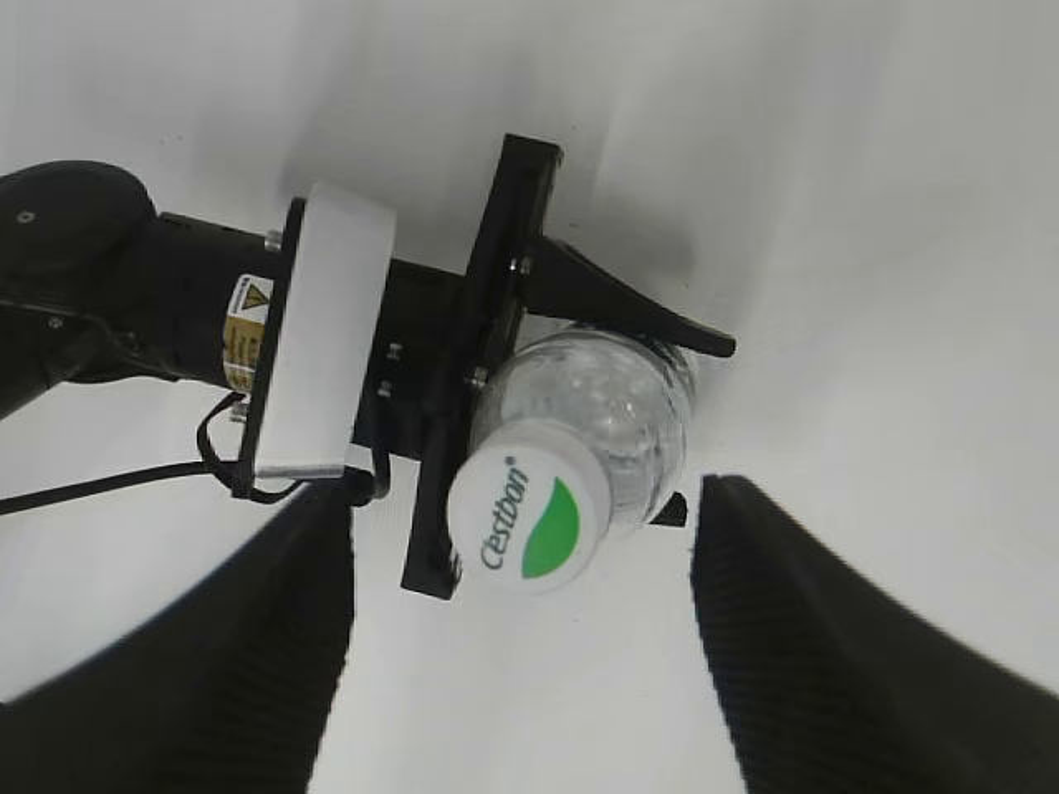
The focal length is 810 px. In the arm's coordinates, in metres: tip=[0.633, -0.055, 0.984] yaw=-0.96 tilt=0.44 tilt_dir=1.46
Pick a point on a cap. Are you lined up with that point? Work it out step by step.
Cap: pixel (530, 521)
Where the gripper would land: (569, 491)
Error right in the image ≈ -0.007 m
Error up in the image ≈ -0.006 m
Image right, in the arm's axes = (cos(yaw), sin(yaw)) = (cos(-0.96), sin(-0.96)) = (0.574, -0.819)
Image up, in the arm's axes = (-sin(yaw), cos(yaw)) = (0.819, 0.574)
Move = error right × image right + error up × image up = -0.007 × (0.574, -0.819) + (-0.006) × (0.819, 0.574) = (-0.009, 0.002) m
Target = tip + move = (0.633, -0.055) + (-0.009, 0.002) = (0.624, -0.053) m
Distance to move = √((-0.009)² + 0.002²) = 0.009 m
Lined up (within 0.02 m)? 0.009 < 0.02, so yes
